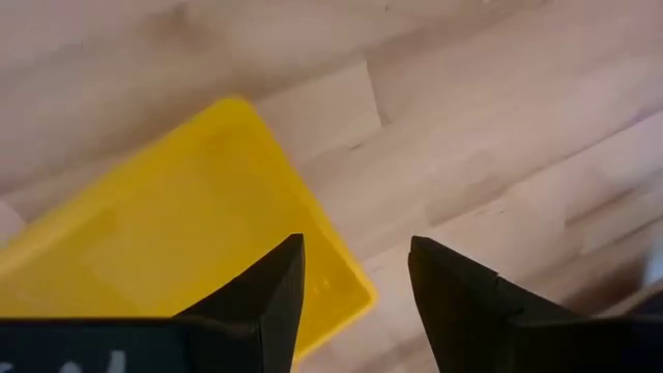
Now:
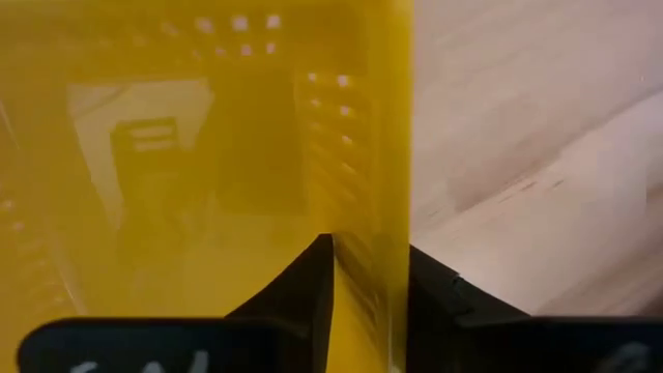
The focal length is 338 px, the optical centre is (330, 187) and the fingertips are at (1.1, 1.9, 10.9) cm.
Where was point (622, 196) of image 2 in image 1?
[549, 221]
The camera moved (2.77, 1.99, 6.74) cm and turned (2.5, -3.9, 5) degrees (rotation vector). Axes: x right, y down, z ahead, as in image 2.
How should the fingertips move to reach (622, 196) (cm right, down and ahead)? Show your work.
Same point in image 1: (549, 221)
Lens distortion: small
Without the rotation = (549, 221) rotated by (-2.5, 3.9, -5) degrees = (587, 217)
Parallax in x = 587 - 622 = -35 px
Pixels from centre = 587 - 330 = 257 px
Depth = (focal length * move right - pixels from centre * move ahead) / parallax = (338 * 2.77 - 257 * 6.74) / (-35) = (936.26 - 1732.18) / (-35) = -795.92 / (-35) = 22.7 cm
Right of the camera ~ 19.9 cm
Down from the camera ~ 0.6 cm
From the fingertips = (right, down, depth) - fingertips = (19.9, 0.6, 22.7) - (1.1, 1.9, 10.9) = (18.8, -1.3, 11.8) cm
Between the fingers? no
